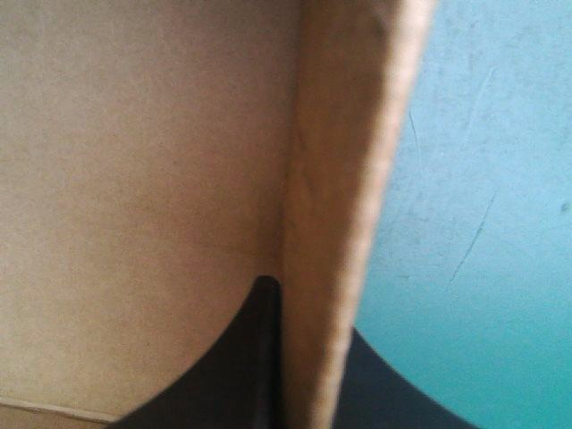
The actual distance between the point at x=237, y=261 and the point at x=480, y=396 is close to 13.2 centimetres.
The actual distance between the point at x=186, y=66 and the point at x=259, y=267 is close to 8.3 centimetres.
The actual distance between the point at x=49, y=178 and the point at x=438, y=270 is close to 16.1 centimetres.
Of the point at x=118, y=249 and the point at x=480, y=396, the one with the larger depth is the point at x=480, y=396.
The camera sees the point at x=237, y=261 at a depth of 18.0 centimetres.
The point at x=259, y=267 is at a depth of 18.2 centimetres.
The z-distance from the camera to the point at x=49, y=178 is 16.7 centimetres.
